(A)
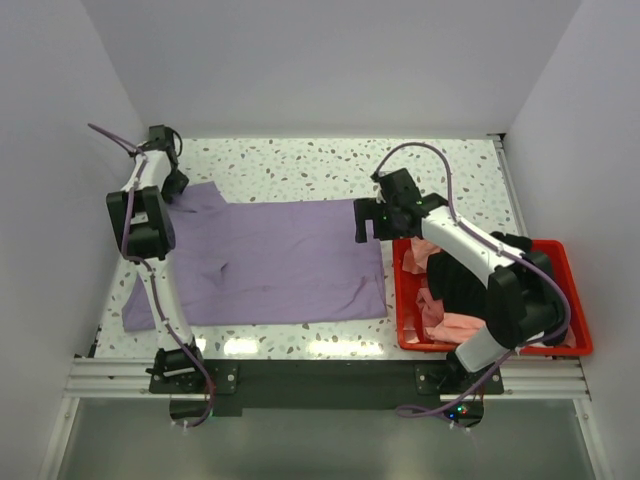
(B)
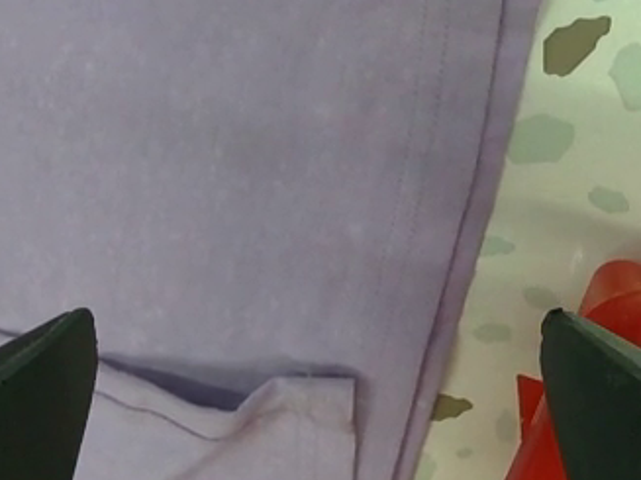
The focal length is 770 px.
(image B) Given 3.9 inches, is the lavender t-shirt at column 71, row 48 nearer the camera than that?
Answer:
nope
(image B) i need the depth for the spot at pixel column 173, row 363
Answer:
11 inches
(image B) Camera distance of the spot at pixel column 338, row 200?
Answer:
9 inches
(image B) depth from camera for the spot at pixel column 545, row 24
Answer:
8 inches
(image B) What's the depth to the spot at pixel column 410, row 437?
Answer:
10 inches
